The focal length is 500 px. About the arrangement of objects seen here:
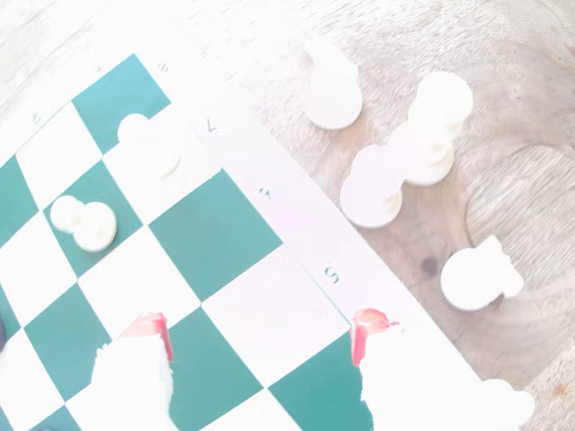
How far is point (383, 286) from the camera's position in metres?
0.17

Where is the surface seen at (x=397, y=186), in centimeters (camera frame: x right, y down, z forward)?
(3.9, -1.0, 17.0)

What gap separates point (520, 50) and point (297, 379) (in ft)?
0.55

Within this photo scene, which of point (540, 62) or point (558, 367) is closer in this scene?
point (558, 367)

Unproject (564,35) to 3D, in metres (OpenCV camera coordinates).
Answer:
(0.133, -0.089, 0.188)

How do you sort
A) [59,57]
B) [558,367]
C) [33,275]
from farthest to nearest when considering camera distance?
[59,57] → [33,275] → [558,367]

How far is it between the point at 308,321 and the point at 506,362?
74mm

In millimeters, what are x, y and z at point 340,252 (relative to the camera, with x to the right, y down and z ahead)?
(18, 13, 170)

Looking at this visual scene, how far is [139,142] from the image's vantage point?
16.0 cm

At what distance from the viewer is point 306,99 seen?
0.18 meters

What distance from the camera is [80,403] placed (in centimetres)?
16.3

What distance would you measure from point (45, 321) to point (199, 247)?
74 millimetres

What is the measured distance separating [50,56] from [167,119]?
0.285ft

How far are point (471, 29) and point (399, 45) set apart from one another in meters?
0.04

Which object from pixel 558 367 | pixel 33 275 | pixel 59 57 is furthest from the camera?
pixel 59 57

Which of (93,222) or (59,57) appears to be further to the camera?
(59,57)

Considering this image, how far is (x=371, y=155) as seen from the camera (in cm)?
17.1

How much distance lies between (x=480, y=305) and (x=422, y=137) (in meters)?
0.06

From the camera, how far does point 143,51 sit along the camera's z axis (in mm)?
201

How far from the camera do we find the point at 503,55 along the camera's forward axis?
187 millimetres

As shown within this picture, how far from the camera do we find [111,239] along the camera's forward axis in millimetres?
178

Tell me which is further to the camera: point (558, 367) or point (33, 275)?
point (33, 275)

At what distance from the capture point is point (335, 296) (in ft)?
0.55
